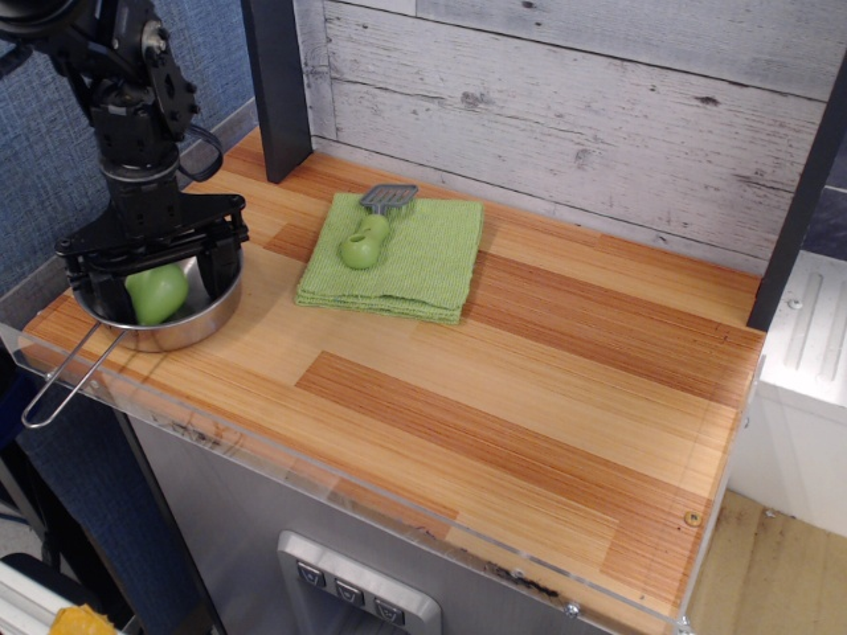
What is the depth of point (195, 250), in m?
0.464
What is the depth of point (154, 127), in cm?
38.6
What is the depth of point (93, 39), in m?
0.319
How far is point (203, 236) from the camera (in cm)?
46.3
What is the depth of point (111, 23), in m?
0.324
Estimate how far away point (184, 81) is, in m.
0.397
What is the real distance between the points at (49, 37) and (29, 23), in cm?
2.5
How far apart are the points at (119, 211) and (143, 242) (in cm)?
2.4
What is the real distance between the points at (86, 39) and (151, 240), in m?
0.137
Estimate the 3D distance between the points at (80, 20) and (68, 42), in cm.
1.4
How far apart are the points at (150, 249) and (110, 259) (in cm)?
2.2
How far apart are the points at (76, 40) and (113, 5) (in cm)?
2.6
